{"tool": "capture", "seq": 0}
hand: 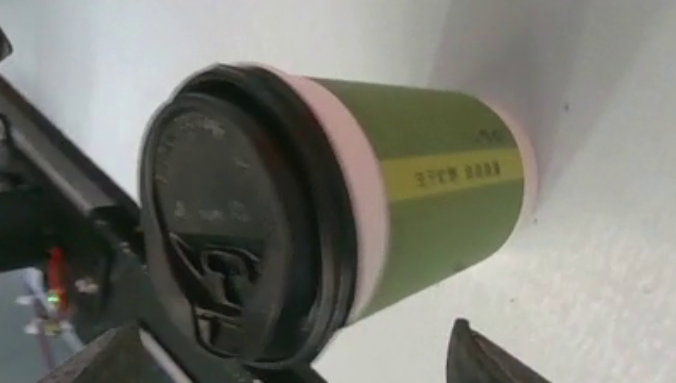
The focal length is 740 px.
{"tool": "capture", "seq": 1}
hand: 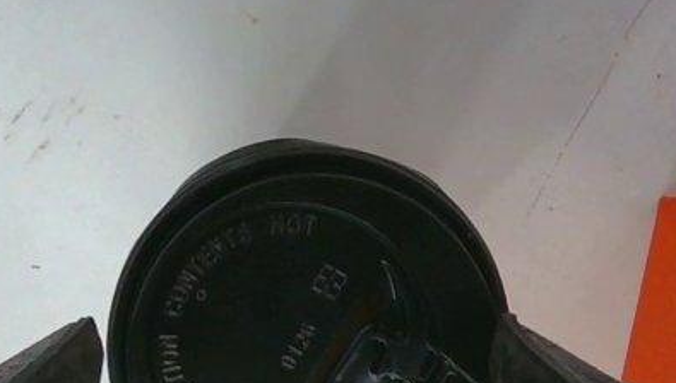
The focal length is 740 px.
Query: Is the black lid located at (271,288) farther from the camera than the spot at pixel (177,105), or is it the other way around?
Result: The spot at pixel (177,105)
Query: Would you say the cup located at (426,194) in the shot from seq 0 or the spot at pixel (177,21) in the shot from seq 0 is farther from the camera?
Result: The spot at pixel (177,21) in the shot from seq 0
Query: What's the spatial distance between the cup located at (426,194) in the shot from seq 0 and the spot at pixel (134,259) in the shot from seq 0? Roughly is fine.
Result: Approx. 33 cm
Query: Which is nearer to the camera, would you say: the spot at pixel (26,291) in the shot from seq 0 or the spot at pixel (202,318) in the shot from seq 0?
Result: The spot at pixel (202,318) in the shot from seq 0
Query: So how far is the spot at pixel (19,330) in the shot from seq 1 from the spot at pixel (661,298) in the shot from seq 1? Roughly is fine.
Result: Approx. 23 cm
